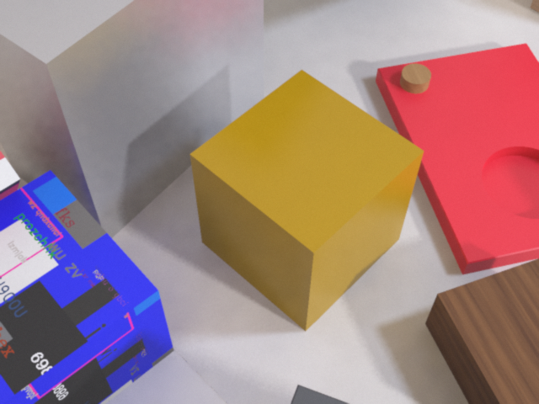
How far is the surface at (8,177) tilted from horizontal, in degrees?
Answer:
33
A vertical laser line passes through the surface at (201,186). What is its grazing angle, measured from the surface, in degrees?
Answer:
0
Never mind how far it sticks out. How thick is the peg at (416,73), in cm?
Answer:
1.4
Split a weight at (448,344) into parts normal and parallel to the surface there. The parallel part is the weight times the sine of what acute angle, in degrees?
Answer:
90
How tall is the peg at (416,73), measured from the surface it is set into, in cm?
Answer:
0.6
